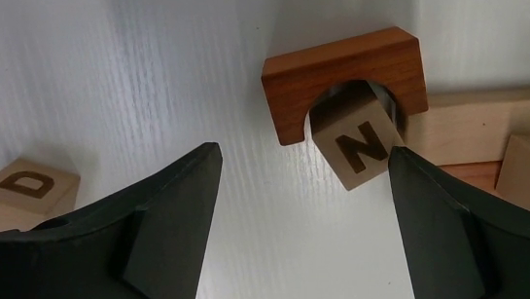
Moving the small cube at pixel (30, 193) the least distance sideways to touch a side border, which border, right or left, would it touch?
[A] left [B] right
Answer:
[A] left
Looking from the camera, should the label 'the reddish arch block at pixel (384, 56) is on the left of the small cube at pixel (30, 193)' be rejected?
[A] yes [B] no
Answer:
[A] yes
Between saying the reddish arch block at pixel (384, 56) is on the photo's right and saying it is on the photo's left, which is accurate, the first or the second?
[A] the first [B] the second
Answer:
[A] the first
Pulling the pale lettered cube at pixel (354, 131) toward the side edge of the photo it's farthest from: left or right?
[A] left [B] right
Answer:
[A] left
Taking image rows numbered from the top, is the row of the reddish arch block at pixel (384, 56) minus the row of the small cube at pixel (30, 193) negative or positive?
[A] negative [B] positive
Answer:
[A] negative
